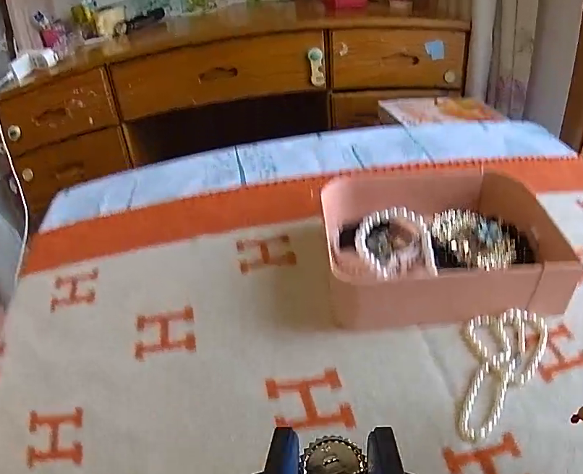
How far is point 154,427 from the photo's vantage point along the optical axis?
0.247 metres

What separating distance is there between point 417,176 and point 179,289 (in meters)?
0.216

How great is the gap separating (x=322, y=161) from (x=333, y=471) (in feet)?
1.355

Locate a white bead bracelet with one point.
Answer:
(390, 240)

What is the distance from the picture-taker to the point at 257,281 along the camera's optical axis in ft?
1.125

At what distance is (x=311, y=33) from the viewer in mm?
932

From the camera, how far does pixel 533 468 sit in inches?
7.75

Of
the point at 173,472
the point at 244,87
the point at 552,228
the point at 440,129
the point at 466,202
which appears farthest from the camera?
the point at 244,87

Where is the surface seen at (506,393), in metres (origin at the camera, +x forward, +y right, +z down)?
(0.239, 0.133, 0.092)

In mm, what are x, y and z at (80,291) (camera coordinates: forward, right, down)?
(359, -185, 40)

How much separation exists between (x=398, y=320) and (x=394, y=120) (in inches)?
24.61

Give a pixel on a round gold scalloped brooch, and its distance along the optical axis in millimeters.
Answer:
[332, 470], 105 millimeters

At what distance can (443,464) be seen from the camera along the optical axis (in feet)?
0.685

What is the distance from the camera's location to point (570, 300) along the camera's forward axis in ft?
0.967

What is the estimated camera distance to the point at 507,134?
1.756ft

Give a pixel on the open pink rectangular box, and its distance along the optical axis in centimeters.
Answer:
(444, 280), 26.5 centimeters

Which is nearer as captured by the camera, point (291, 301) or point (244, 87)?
point (291, 301)

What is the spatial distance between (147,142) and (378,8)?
2.261ft

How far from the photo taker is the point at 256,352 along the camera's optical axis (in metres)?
0.287

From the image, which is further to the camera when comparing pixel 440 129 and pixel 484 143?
pixel 440 129
